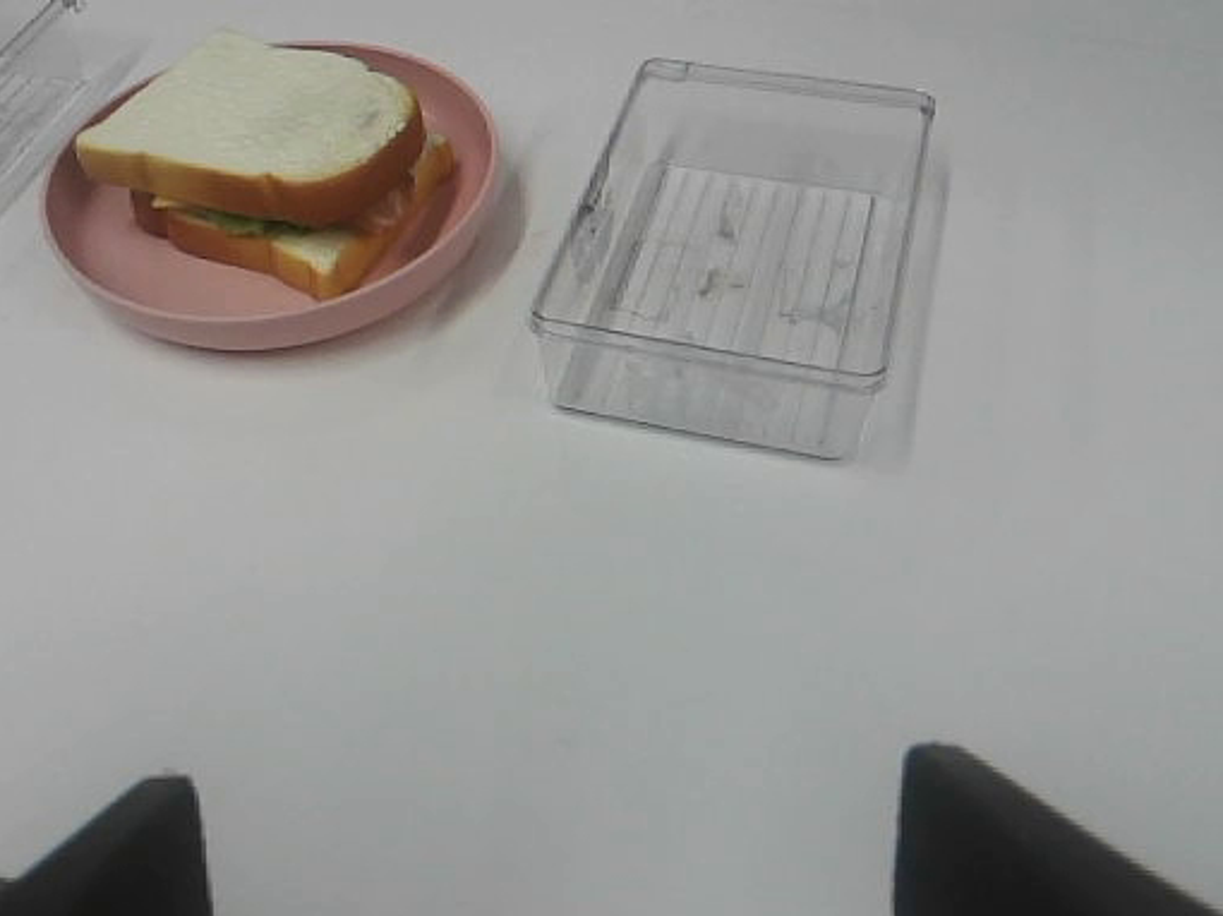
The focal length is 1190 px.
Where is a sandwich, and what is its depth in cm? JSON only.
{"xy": [284, 161], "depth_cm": 50.1}
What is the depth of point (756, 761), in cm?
38.1
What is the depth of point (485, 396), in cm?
49.0
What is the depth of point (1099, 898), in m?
0.087
